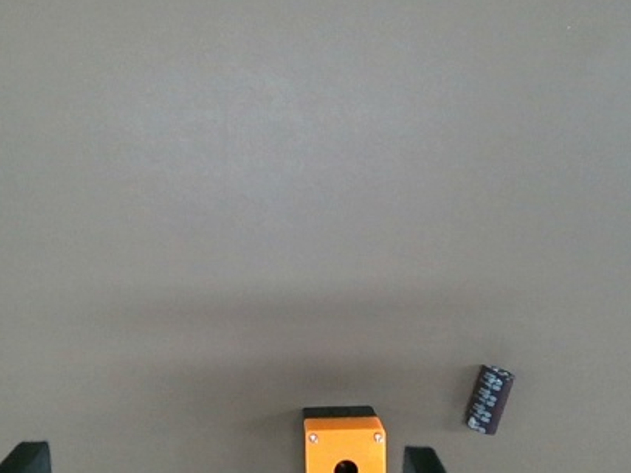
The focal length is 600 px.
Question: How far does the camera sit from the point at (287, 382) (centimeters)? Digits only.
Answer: 59.7

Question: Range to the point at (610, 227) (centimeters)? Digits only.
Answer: 60.8

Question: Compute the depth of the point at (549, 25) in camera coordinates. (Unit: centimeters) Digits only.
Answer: 58.9

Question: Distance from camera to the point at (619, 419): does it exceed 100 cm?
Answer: no

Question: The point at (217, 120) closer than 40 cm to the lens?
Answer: no

